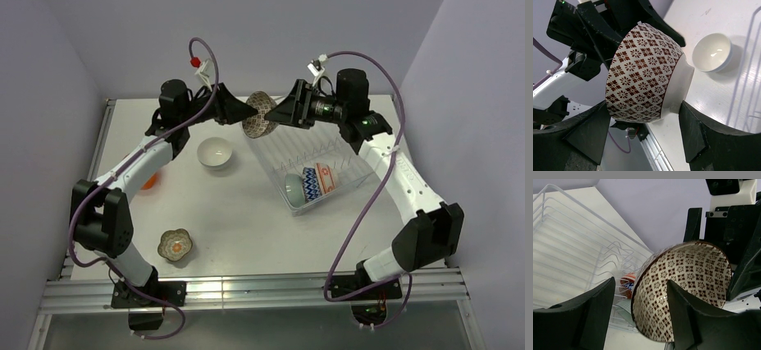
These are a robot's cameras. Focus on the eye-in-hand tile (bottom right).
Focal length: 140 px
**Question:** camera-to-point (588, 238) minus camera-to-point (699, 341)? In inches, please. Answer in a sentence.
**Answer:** The depth of point (588, 238) minus the depth of point (699, 341) comes out to 17.7 inches.

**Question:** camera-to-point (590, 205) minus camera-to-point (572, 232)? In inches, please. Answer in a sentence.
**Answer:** The depth of point (590, 205) minus the depth of point (572, 232) comes out to 5.0 inches.

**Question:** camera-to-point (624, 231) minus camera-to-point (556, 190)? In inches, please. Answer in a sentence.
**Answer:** The depth of point (624, 231) minus the depth of point (556, 190) comes out to 7.0 inches.

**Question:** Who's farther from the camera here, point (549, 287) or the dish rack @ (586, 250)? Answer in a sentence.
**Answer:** Comparing how far point (549, 287) and the dish rack @ (586, 250) are from the camera, the farther is the dish rack @ (586, 250).

